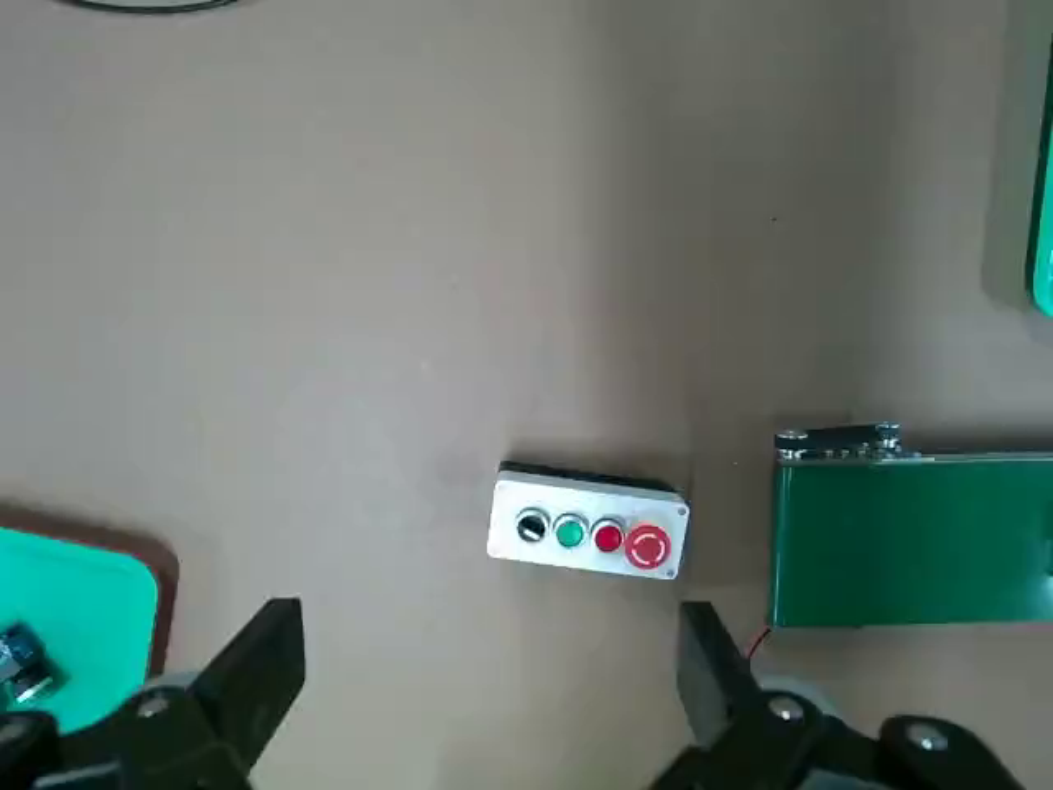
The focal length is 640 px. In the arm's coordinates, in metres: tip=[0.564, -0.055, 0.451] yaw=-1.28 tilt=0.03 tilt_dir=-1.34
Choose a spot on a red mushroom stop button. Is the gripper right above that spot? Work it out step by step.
Red mushroom stop button: at (649, 547)
Where the gripper would land: (514, 396)
Error right in the image: about 0.114 m
Error up in the image: about -0.120 m
Image right, in the arm's axes = (cos(yaw), sin(yaw)) = (cos(-1.28), sin(-1.28)) = (0.287, -0.958)
Image up, in the arm's axes = (-sin(yaw), cos(yaw)) = (0.958, 0.287)
Move = error right * image right + error up * image up = 0.114 * (0.287, -0.958) + (-0.120) * (0.958, 0.287) = (-0.082, -0.144) m
Goal = tip + move = (0.564, -0.055) + (-0.082, -0.144) = (0.482, -0.199) m
Distance to move = sqrt((-0.082)^2 + (-0.144)^2) = 0.166 m
Lined up (within 0.02 m)? 0.166 >= 0.02, so no
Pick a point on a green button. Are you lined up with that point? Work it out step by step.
Green button: at (568, 534)
Where the gripper would land: (514, 396)
Error right in the image: about 0.046 m
Error up in the image: about -0.110 m
Image right, in the arm's axes = (cos(yaw), sin(yaw)) = (cos(-1.28), sin(-1.28)) = (0.287, -0.958)
Image up, in the arm's axes = (-sin(yaw), cos(yaw)) = (0.958, 0.287)
Move = error right * image right + error up * image up = 0.046 * (0.287, -0.958) + (-0.110) * (0.958, 0.287) = (-0.092, -0.076) m
Goal = tip + move = (0.564, -0.055) + (-0.092, -0.076) = (0.472, -0.131) m
Distance to move = sqrt((-0.092)^2 + (-0.076)^2) = 0.119 m
Lined up (within 0.02 m)? 0.119 >= 0.02, so no
